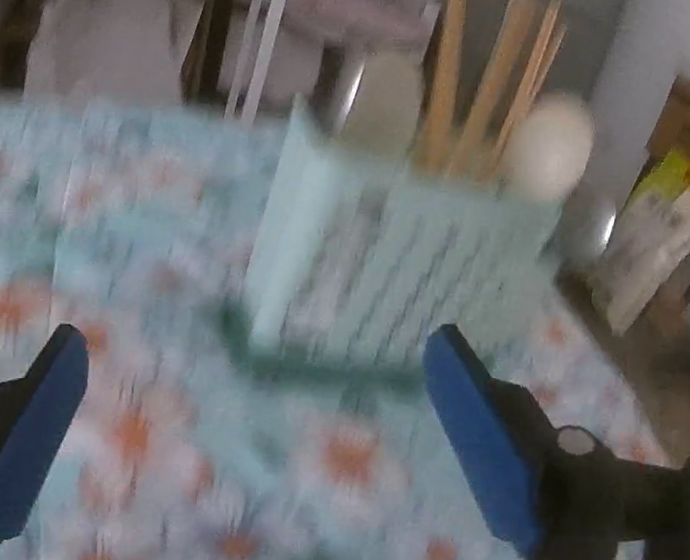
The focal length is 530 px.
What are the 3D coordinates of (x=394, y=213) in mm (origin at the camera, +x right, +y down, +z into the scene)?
(22, -29, 226)

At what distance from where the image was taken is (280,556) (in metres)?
0.203

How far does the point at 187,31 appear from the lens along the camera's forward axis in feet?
4.885

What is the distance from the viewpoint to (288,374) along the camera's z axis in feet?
0.943

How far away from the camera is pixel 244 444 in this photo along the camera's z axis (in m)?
0.239

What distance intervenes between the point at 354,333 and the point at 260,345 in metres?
0.051

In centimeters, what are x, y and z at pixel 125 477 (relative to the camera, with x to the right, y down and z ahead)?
(-9.0, 8.8, 20.1)

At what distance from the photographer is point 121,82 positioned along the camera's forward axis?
1411 mm

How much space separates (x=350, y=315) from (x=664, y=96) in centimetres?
208.6

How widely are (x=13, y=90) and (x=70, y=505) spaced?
150.2 centimetres

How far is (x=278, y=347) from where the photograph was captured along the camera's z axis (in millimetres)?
279

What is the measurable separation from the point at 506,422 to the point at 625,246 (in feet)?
5.164

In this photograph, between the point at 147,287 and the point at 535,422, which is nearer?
the point at 535,422

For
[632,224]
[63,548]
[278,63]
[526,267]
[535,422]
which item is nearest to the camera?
[535,422]

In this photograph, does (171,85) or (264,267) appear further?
(171,85)

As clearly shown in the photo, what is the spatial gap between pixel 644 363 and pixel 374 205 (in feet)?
4.886

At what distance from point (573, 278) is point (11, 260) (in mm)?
1646

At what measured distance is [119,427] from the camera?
0.215 m

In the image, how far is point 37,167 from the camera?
0.338m

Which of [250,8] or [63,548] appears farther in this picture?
[250,8]

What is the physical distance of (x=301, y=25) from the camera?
178.3 centimetres

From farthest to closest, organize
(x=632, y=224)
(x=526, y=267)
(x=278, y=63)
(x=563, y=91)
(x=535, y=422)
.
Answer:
(x=563, y=91), (x=278, y=63), (x=632, y=224), (x=526, y=267), (x=535, y=422)

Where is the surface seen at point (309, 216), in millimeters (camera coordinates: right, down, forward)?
(-15, -27, 226)
